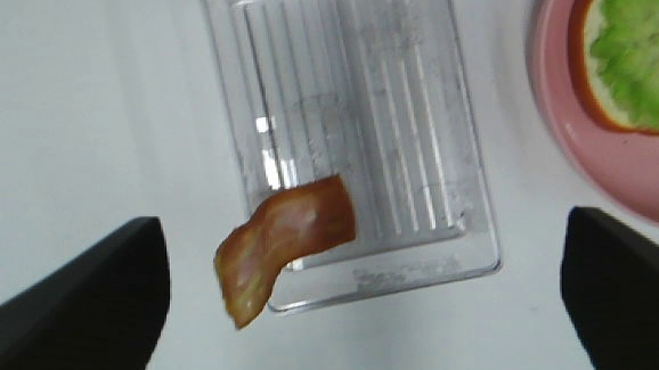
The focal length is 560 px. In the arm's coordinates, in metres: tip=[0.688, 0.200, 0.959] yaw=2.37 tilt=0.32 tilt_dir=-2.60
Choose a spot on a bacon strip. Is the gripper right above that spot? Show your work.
Bacon strip: at (285, 238)
Spot straight below the gripper: (323, 135)
Error right in the image ≈ -0.022 m
Error up in the image ≈ -0.061 m
Image right, in the arm's axes = (cos(yaw), sin(yaw)) = (cos(2.37), sin(2.37)) = (-0.717, 0.697)
Image up, in the arm's axes = (-sin(yaw), cos(yaw)) = (-0.697, -0.717)
Move = error right * image right + error up * image up = -0.022 * (-0.717, 0.697) + (-0.061) * (-0.697, -0.717) = (0.058, 0.028) m
Goal = tip + move = (0.688, 0.200) + (0.058, 0.028) = (0.746, 0.228) m
Distance to move = sqrt(0.058^2 + 0.028^2) = 0.064 m
Lined up (within 0.02 m)? 0.064 >= 0.02, so no
